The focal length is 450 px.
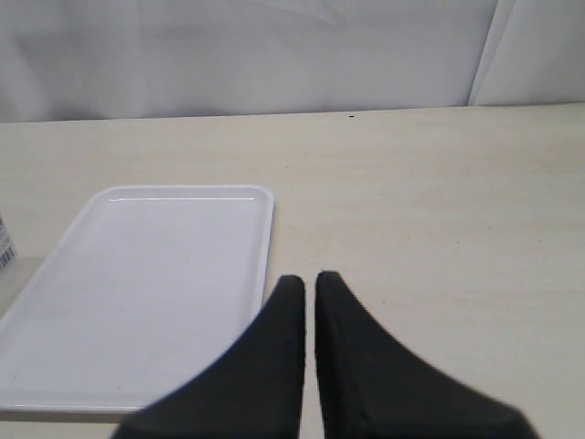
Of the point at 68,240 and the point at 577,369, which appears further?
the point at 68,240

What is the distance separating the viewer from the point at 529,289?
37.7 centimetres

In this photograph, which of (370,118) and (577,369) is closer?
(577,369)

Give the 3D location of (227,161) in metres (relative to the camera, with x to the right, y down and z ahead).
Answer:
(-0.083, -0.052, 0.578)

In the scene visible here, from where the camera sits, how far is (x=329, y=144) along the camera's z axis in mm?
608

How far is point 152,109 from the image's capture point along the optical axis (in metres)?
0.69

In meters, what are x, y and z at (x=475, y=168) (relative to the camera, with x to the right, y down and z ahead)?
(0.220, -0.039, 0.540)

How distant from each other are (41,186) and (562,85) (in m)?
0.71

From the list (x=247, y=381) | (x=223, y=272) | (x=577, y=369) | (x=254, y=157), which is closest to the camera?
(x=247, y=381)

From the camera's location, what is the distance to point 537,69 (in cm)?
63.6

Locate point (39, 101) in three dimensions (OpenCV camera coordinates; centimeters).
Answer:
(-37.9, -15.1, 68.5)

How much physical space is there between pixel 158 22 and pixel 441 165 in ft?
1.34

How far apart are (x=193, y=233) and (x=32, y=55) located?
1.303 ft

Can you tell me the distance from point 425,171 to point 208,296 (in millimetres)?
302

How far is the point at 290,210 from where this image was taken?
0.48 m

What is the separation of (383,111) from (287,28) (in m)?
0.19

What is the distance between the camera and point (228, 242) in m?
0.44

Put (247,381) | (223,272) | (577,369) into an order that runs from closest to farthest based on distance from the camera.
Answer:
(247,381) → (577,369) → (223,272)

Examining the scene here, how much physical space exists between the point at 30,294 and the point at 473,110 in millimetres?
615

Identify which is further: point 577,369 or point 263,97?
point 263,97

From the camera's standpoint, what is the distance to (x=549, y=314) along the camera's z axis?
35.4 centimetres

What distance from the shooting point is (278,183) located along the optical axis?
1.731ft

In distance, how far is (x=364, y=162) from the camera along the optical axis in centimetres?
56.1
